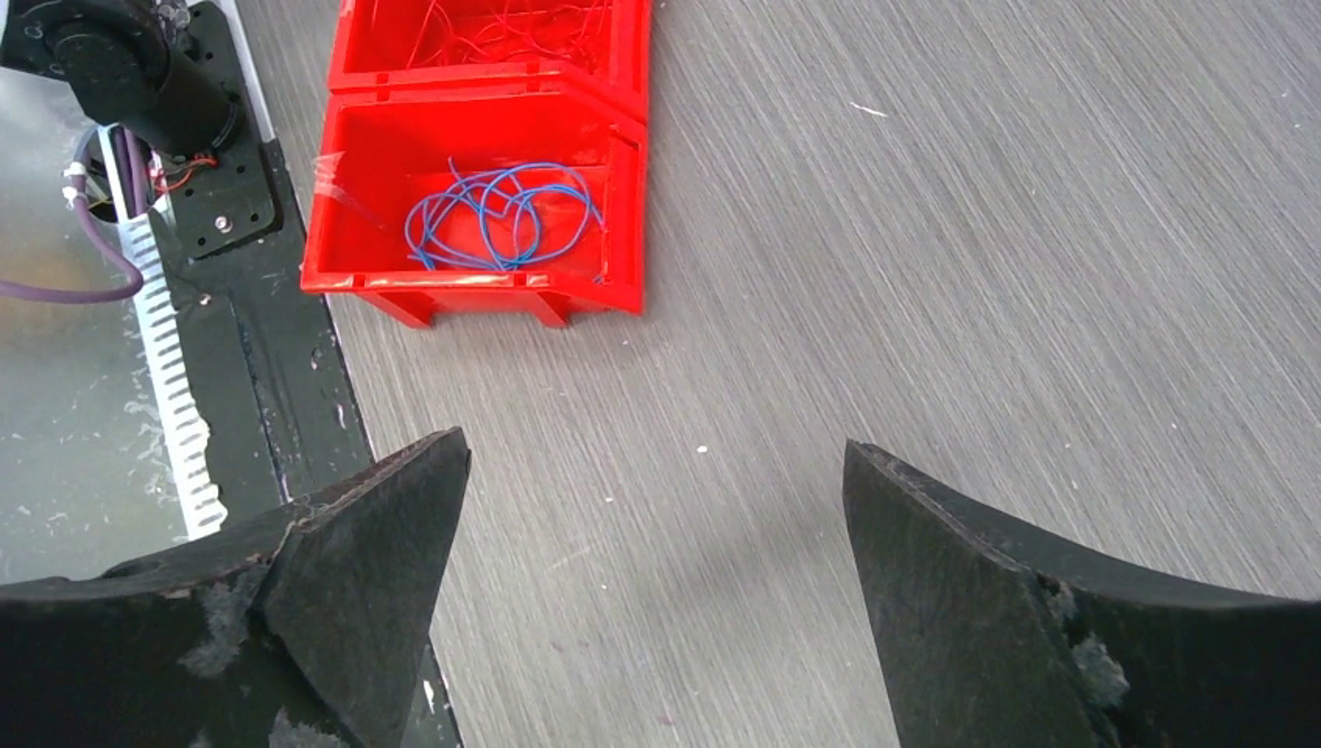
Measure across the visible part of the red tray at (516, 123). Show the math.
True size ≈ 18.5 cm
Opposite edges: (313, 204), (644, 204)
Apparent size = 644 - 313 = 331 px
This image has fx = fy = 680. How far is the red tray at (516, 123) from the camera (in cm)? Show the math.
Depth = focal length × true size / apparent size = 680 × 18.5 / 331 = 38.0 cm
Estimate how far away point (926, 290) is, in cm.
40.1
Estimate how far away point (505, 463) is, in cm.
41.0
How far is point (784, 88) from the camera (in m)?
0.440
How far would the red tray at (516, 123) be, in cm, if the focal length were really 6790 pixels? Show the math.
Depth = focal length × true size / apparent size = 6790 × 18.5 / 331 = 379.5 cm
